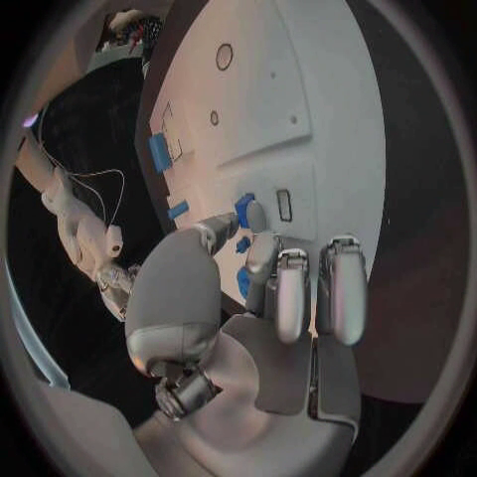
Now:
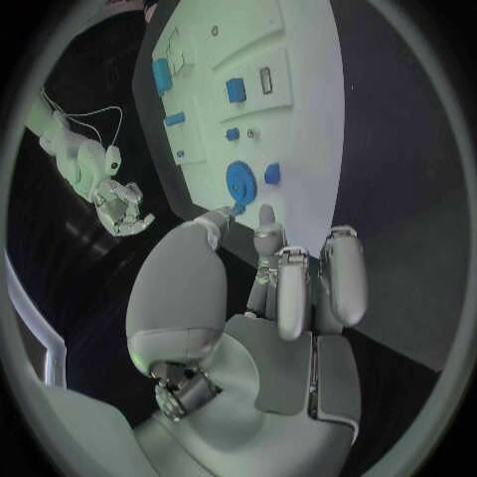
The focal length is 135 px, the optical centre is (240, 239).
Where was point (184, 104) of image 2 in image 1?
[186, 193]
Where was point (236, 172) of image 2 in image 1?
[248, 280]
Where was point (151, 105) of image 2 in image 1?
[154, 173]
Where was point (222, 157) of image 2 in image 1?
[231, 256]
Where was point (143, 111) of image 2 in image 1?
[147, 174]
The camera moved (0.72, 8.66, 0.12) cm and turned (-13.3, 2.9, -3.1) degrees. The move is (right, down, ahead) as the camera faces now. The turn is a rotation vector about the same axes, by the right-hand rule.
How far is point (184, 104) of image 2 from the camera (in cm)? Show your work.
Match in image 1: (186, 193)
Lens distortion: too large to triangulate
Depth ≈ 20.0 cm
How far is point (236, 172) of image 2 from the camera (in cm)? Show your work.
Match in image 1: (248, 280)
Lens distortion: too large to triangulate
Depth ≈ 20.3 cm
